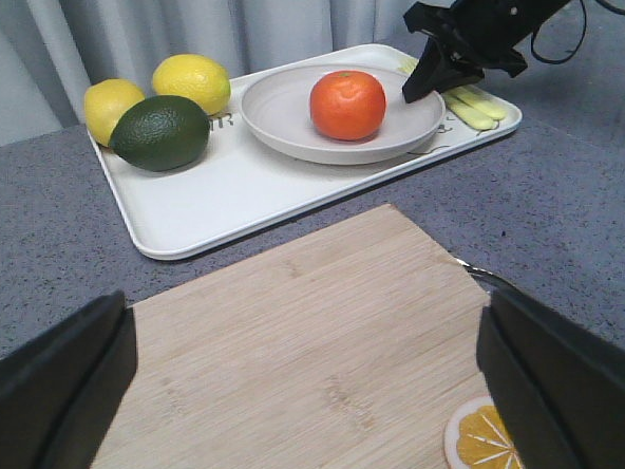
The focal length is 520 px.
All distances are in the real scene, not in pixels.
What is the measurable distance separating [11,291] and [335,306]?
233mm

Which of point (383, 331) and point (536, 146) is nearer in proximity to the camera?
point (383, 331)

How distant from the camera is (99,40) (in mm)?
561

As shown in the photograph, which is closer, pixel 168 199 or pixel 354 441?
pixel 354 441

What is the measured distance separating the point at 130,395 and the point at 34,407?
22.9 centimetres

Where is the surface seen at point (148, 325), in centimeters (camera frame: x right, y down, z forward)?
(-10.0, 5.5, 31.8)

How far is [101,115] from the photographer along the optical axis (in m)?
0.47

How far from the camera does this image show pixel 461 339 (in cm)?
29.7

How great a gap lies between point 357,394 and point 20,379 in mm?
226

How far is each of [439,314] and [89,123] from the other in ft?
1.20

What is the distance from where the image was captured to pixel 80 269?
0.38 m

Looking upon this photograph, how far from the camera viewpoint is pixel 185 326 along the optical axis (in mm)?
316

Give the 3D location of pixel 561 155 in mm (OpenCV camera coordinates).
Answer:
(219, -70, 459)

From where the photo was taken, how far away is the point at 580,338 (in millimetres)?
77

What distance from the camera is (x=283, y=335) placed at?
30.7cm

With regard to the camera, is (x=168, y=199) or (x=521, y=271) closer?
(x=521, y=271)

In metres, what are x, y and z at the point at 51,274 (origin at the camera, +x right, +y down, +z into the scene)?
(-0.191, 0.029, 0.382)

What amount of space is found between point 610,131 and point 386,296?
1.023 ft

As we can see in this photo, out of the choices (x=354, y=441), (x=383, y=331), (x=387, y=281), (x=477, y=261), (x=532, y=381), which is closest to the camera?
(x=532, y=381)

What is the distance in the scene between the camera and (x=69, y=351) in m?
0.08

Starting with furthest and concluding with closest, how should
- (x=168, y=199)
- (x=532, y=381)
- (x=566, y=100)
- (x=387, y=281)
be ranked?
(x=566, y=100), (x=168, y=199), (x=387, y=281), (x=532, y=381)

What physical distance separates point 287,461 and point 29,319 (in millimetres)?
208

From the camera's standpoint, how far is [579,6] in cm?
75.9
